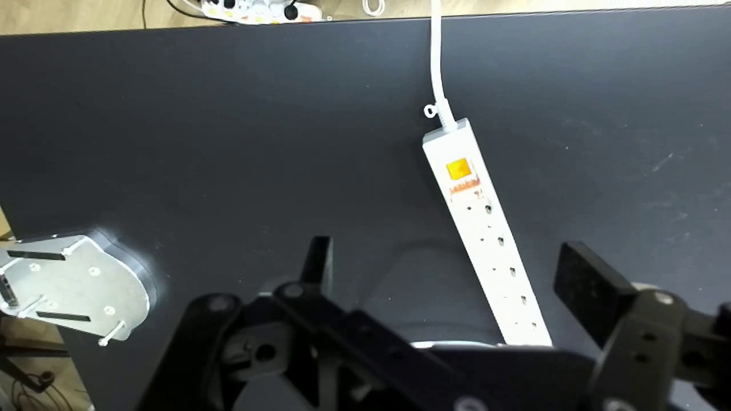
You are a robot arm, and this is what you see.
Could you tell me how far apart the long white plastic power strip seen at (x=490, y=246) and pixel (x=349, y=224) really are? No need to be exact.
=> 0.17 meters.
